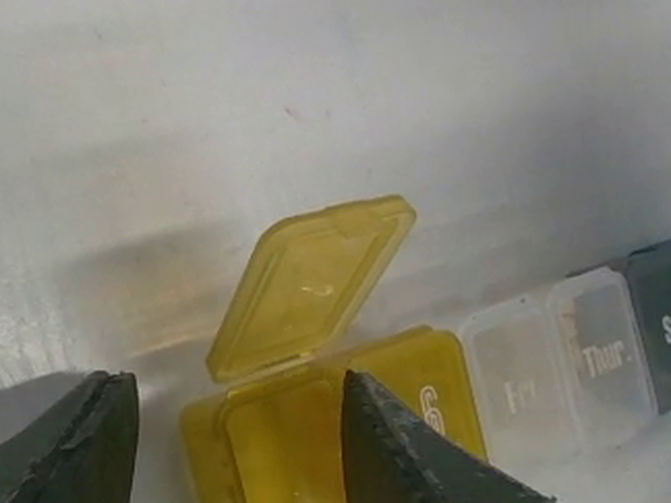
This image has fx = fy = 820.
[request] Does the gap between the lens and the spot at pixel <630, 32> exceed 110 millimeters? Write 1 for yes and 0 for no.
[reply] 1
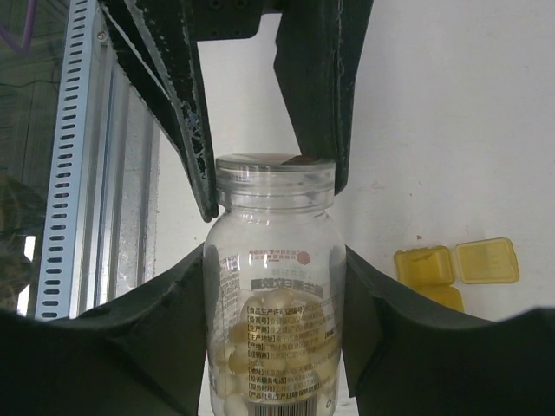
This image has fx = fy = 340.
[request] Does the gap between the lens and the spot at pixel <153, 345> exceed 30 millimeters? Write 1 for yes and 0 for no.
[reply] 1
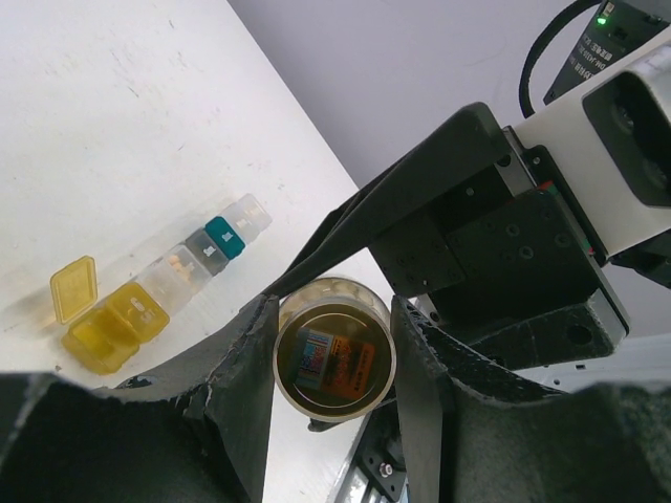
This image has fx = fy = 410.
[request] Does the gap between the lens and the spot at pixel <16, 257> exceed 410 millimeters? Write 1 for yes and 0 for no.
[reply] 0
